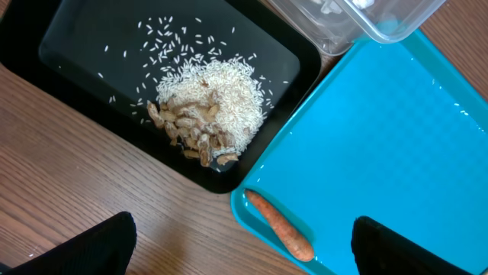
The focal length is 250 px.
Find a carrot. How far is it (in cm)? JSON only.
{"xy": [297, 244], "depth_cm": 30.6}
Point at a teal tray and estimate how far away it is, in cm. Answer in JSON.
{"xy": [375, 155], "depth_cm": 31.4}
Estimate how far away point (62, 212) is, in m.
0.307
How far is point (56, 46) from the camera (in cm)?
26.2
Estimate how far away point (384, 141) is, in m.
0.311
